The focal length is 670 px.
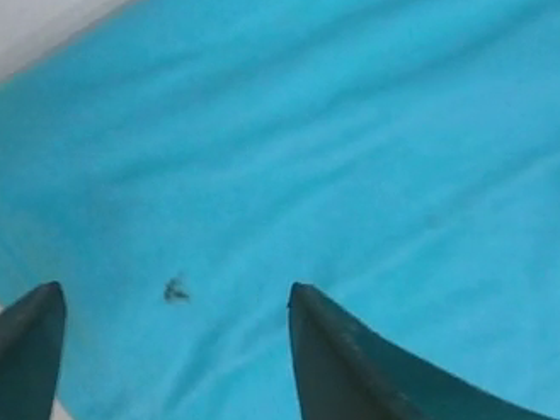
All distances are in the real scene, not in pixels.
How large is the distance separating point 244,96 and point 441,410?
0.607 feet

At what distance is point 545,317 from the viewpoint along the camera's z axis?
29.9cm

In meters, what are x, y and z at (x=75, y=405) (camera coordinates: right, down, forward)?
(-0.091, 0.087, 0.287)

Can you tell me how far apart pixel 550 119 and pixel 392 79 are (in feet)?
0.208

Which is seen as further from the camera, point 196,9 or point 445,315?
point 445,315

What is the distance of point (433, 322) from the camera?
29.2 cm

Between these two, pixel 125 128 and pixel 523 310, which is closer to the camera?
pixel 125 128

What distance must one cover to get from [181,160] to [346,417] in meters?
0.169

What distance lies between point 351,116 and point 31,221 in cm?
13.1

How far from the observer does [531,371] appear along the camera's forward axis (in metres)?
0.307

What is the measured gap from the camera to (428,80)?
258 millimetres

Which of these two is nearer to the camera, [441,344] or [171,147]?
[171,147]

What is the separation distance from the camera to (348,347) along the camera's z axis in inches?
4.19

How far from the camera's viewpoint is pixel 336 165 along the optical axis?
10.41 inches

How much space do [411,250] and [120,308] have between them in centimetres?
12.1

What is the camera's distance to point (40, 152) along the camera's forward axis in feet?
0.827

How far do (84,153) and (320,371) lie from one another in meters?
0.163

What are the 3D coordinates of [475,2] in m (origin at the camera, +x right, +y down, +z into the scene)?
(0.068, -0.073, 0.251)

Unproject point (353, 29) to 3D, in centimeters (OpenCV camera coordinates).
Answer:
(2.5, -6.5, 25.0)

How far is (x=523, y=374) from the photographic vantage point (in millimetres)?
307

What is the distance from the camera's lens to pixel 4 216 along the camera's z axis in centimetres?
25.8
